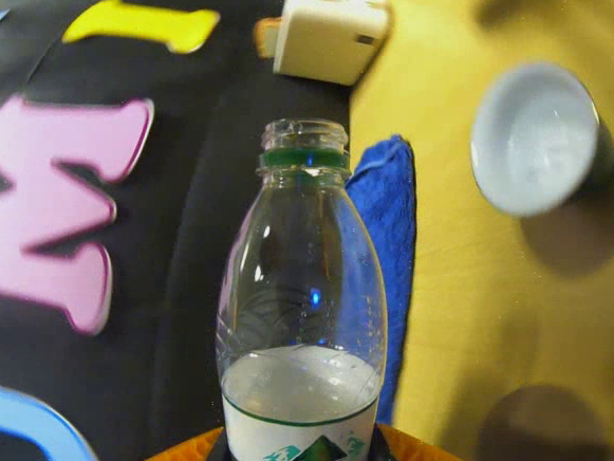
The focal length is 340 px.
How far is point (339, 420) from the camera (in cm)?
9.8
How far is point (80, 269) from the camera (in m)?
0.37
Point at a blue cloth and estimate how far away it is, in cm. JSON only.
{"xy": [380, 186], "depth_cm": 38.0}
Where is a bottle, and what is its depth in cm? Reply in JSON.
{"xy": [301, 337], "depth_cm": 9.7}
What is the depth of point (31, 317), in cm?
34.4
